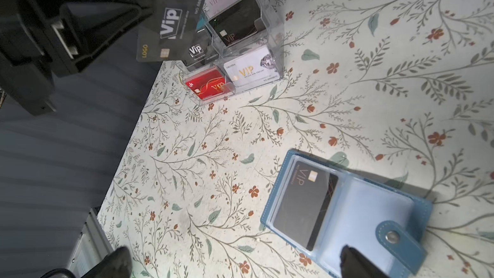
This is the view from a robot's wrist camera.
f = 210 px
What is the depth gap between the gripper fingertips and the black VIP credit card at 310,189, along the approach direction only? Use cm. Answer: Approximately 14.2 cm.
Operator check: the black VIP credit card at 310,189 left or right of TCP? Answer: Right, that's it.
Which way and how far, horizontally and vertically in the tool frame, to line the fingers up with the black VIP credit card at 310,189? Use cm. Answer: It's 9.1 cm to the right and 8.1 cm down.
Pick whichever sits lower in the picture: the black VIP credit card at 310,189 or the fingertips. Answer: In the picture, the fingertips appear lower than the black VIP credit card at 310,189.
